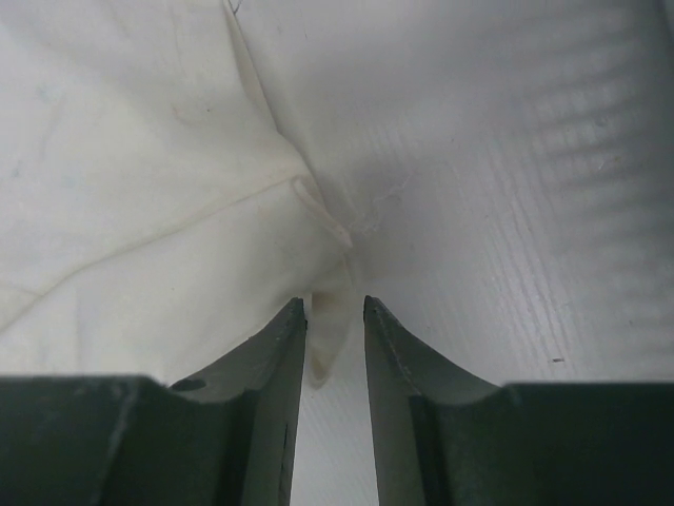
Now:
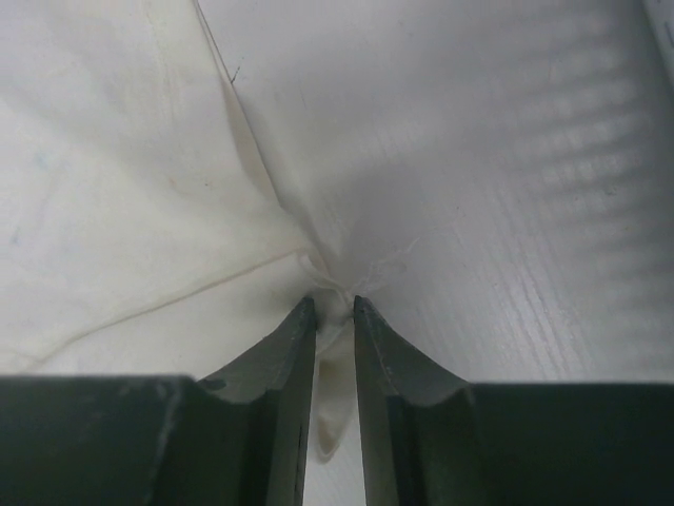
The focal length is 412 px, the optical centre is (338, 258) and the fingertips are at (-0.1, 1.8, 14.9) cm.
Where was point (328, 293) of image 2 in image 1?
[323, 224]
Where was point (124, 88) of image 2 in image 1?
[129, 13]
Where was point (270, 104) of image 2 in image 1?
[272, 36]
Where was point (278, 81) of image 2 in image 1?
[281, 12]
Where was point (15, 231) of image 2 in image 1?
[16, 165]
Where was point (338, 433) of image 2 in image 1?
[331, 362]
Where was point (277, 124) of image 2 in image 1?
[278, 56]
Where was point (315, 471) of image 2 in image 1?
[307, 399]
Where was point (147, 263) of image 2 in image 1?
[147, 195]
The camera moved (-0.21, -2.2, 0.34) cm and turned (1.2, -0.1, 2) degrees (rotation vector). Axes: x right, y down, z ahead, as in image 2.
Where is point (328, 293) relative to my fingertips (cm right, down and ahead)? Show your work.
Match in image 1: (323, 224)
Lens distortion: small
Corrected for the turn = (323, 224) rotated by (-1.2, 0.1, -2) degrees = (323, 233)
Disparity in y = 233 - 293 = -60 px
Pixels from centre = 233 - 258 = -25 px
Depth = (focal length * move down - pixels from centre * move ahead) / disparity = (412 * (-2.2) - (-25) * 0.34) / (-60) = (-906.4 - (-8.5)) / (-60) = -897.9 / (-60) = 15.0 cm
Right of the camera = (x - centre x) * depth / focal length = (328 - 338) * 15.0 / 412 = -0.4 cm
Down from the camera = (y - centre y) * depth / focal length = (293 - 258) * 15.0 / 412 = 1.3 cm
From the fingertips = (right, down, depth) - fingertips = (-0.4, 1.3, 15.0) - (-0.1, 1.8, 14.9) = (-0.3, -0.5, 0.1) cm
Between the fingers? yes
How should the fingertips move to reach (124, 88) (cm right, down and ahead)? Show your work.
Match in image 1: (129, 13)
Lens distortion: small
Corrected for the turn = (129, 13) rotated by (-1.2, 0.1, -2) degrees = (124, 32)
Disparity in y = 32 - 88 = -56 px
Pixels from centre = 32 - 258 = -226 px
Depth = (focal length * move down - pixels from centre * move ahead) / disparity = (412 * (-2.2) - (-226) * 0.34) / (-56) = (-906.4 - (-76.84)) / (-56) = -829.56 / (-56) = 14.8 cm
Right of the camera = (x - centre x) * depth / focal length = (124 - 338) * 14.8 / 412 = -7.7 cm
Down from the camera = (y - centre y) * depth / focal length = (88 - 258) * 14.8 / 412 = -6.1 cm
From the fingertips = (right, down, depth) - fingertips = (-7.7, -6.1, 14.8) - (-0.1, 1.8, 14.9) = (-7.6, -7.9, -0.1) cm
Between the fingers? no
